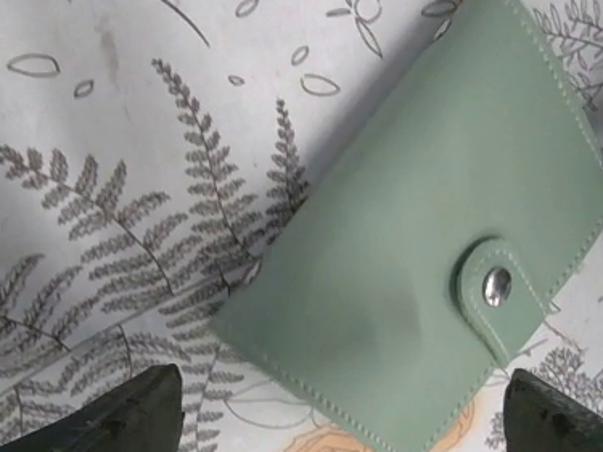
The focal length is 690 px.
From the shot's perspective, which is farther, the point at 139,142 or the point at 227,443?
the point at 227,443

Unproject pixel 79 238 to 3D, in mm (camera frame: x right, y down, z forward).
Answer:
(-44, 3, 143)

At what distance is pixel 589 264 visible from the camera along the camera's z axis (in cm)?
21.9

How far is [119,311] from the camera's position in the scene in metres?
0.150

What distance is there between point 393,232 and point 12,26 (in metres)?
0.086

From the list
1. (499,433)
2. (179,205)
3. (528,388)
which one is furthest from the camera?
(499,433)

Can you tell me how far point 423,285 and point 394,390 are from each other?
2.7 cm

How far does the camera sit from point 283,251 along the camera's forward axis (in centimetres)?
15.4

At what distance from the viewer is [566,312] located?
0.719ft

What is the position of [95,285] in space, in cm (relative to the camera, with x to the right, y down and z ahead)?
(-4.3, 1.3, 14.6)

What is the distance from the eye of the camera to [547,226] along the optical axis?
18.2 cm

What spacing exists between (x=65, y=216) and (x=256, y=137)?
4.3 centimetres

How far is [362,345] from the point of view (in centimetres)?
16.0

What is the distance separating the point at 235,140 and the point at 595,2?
0.112 metres

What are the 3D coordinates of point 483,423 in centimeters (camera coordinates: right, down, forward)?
(5.8, 6.3, 21.4)

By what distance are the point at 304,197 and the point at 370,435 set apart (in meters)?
0.061

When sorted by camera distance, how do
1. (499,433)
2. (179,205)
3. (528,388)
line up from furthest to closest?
(499,433)
(179,205)
(528,388)

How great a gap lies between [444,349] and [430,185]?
43mm

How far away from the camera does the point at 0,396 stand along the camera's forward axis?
5.60 inches

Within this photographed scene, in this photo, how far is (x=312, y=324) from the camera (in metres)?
0.154

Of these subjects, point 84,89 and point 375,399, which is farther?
point 375,399

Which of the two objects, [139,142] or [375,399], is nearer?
[139,142]

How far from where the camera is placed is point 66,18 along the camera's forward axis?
13.3cm
